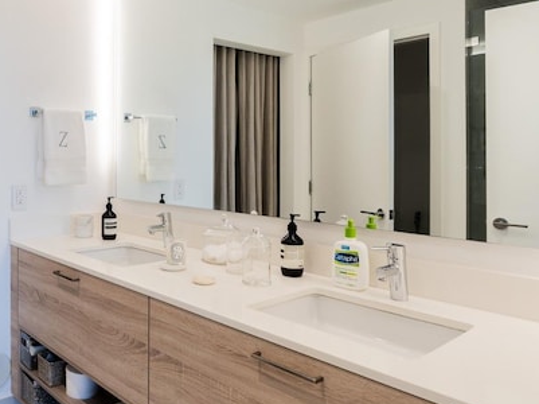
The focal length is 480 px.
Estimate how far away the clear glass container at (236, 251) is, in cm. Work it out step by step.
Edges: (236, 227), (233, 274)
Physical size ≈ 16.5 cm
Size in pixels = √((236 - 233)² + (274 - 227)²) = 47 px
Depth = focal length · physical size / size in pixels = 480 · 16.5 / 47 = 168.5 cm
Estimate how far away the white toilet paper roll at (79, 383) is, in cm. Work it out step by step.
Edges: (74, 368), (74, 399)
Physical size ≈ 12.7 cm
Size in pixels = 399 - 368 = 31 px
Depth = focal length · physical size / size in pixels = 480 · 12.7 / 31 = 196.6 cm
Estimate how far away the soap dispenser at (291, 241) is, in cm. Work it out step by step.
Edges: (292, 213), (291, 277)
Physical size ≈ 21.2 cm
Size in pixels = √((292 - 291)² + (277 - 213)²) = 64 px
Depth = focal length · physical size / size in pixels = 480 · 21.2 / 64 = 159.0 cm
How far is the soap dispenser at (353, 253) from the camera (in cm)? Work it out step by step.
Edges: (349, 218), (349, 288)
Physical size ≈ 21.0 cm
Size in pixels = 288 - 218 = 70 px
Depth = focal length · physical size / size in pixels = 480 · 21.0 / 70 = 144.0 cm
